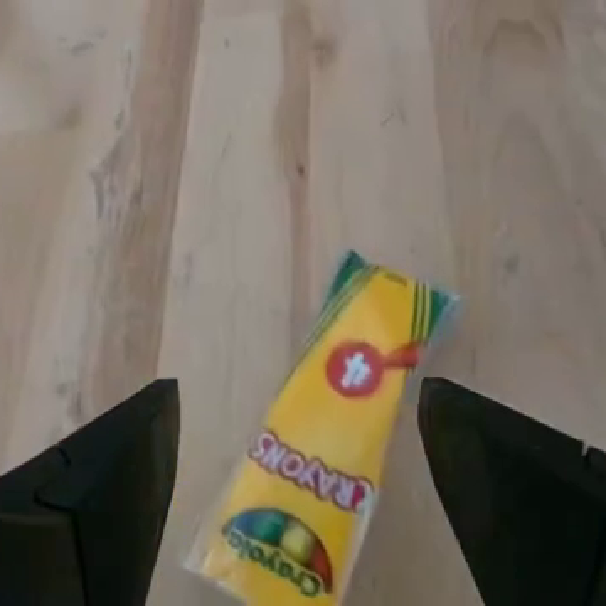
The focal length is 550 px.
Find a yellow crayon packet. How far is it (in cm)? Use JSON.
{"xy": [275, 547], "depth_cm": 11.5}
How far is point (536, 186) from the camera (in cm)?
15.6
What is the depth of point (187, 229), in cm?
17.1
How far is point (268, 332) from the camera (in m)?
0.152
